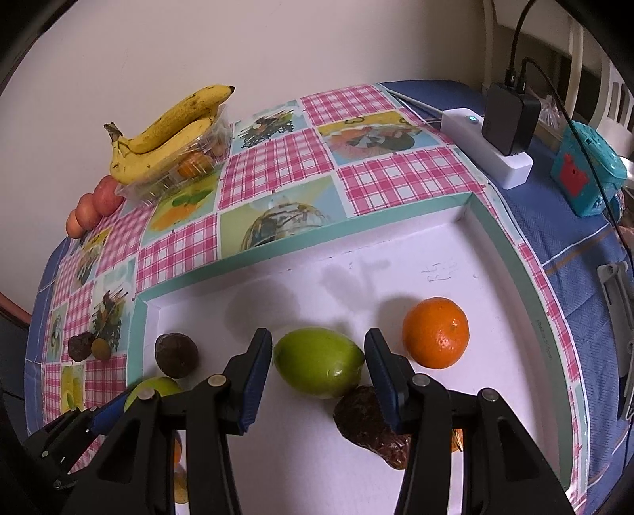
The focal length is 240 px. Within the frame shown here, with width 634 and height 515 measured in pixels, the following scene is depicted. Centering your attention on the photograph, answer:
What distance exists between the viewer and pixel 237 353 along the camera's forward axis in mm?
161

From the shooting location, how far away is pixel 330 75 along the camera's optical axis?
31.6cm

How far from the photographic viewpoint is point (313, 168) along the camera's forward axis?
225 mm

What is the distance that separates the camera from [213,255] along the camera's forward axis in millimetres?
208

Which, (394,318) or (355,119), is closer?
(394,318)

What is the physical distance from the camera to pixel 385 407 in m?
0.075

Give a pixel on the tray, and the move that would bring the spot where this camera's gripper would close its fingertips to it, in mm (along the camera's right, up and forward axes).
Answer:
(511, 253), offset (127, 49, -8)

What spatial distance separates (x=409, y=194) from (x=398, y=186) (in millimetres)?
13

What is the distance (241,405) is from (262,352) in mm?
31

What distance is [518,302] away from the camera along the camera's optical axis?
0.119 metres

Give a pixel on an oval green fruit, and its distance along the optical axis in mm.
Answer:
[319, 363], 110 mm

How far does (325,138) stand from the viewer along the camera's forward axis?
25.8 centimetres

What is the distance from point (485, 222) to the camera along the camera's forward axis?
140mm

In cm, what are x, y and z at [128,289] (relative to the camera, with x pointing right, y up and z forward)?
(-22.1, -2.0, 22.5)

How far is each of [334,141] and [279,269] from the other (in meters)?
0.166

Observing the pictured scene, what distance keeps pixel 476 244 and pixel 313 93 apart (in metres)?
0.368

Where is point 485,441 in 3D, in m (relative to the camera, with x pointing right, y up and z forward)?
(0.048, -0.048, 0.043)

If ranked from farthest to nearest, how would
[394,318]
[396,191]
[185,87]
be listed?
[185,87] > [396,191] > [394,318]

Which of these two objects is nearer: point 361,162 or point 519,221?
point 519,221
